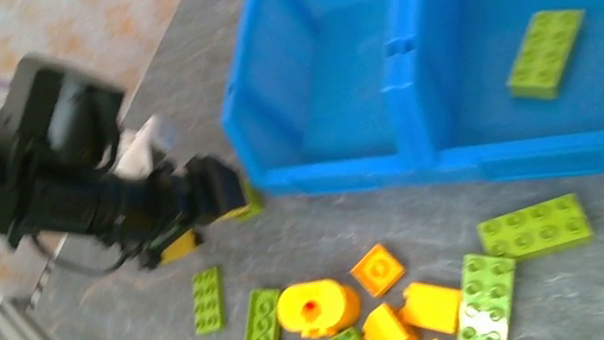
Want the green lego at (553, 29) closer to the image centre? Push it from which side, left or right? right
Suppose you tipped the photo onto its side so its top edge faced right. Which of the green lego at (553, 29) or the green brick at (553, 225) would sit nearer the left edge? the green brick
If a horizontal line swept up the image from its bottom edge, which would it touch first, the green lego at (553, 29) or the green brick at (553, 225)? the green brick
